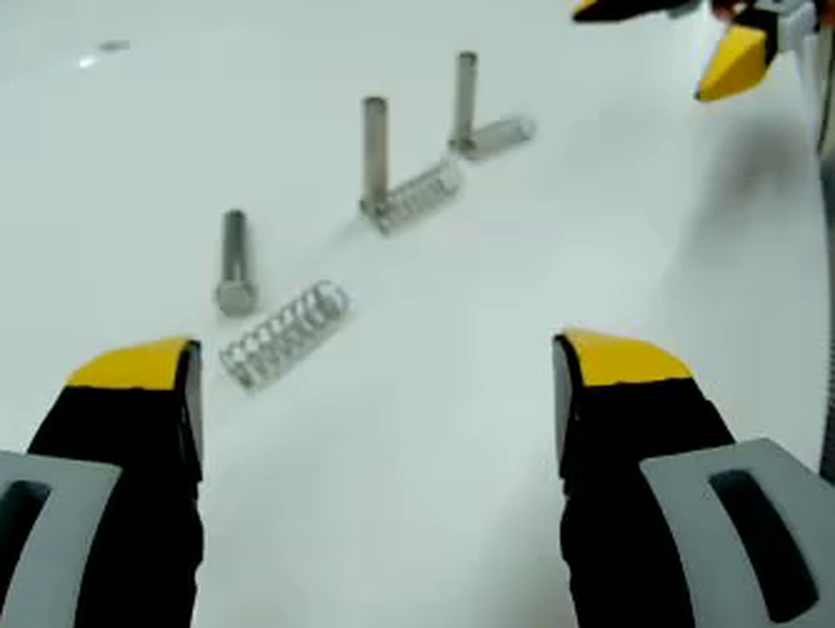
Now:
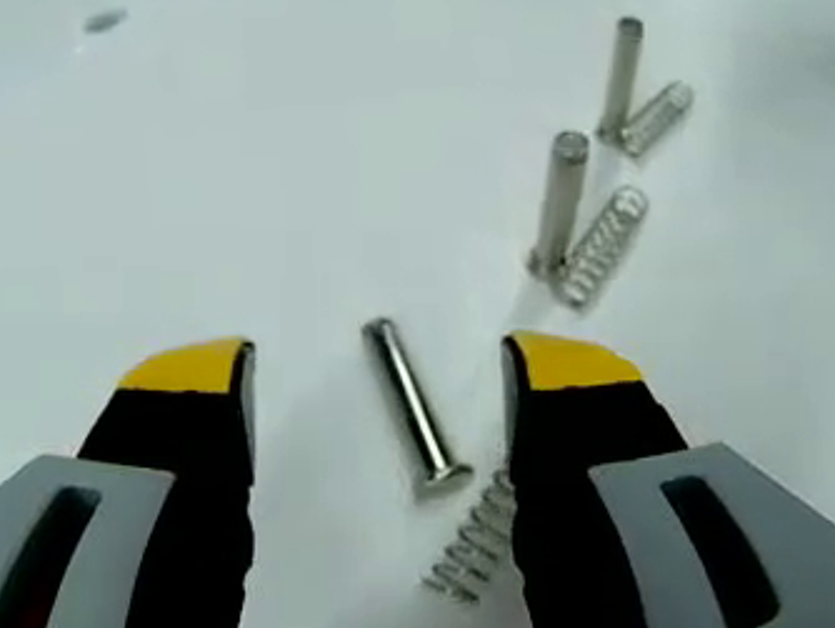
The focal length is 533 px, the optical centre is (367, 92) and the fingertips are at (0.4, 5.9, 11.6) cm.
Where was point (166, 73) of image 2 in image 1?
[158, 81]
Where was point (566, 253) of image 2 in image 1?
[385, 197]
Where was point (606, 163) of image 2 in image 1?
[445, 159]
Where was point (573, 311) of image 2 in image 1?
[381, 234]
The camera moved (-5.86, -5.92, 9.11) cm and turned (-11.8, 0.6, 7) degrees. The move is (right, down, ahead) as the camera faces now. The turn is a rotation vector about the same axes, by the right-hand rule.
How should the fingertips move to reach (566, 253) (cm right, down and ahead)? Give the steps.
In image 1: (385, 197)
Lens distortion: too large to triangulate
Depth by eye ≈ 16.8 cm
Right of the camera ≈ 6.8 cm
Down from the camera ≈ 5.6 cm
Offset = (right, down, depth) - fingertips = (6.8, 5.6, 16.8) - (0.4, 5.9, 11.6) = (6.4, -0.3, 5.2) cm
Would closing now pinch that exact spot? no
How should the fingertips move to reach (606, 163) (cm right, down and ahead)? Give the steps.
In image 1: (445, 159)
Lens distortion: too large to triangulate
Depth by eye ≈ 21.0 cm
Right of the camera ≈ 10.2 cm
Down from the camera ≈ 3.1 cm
Offset = (right, down, depth) - fingertips = (10.2, 3.1, 21.0) - (0.4, 5.9, 11.6) = (9.8, -2.8, 9.4) cm
Would closing now pinch that exact spot? no
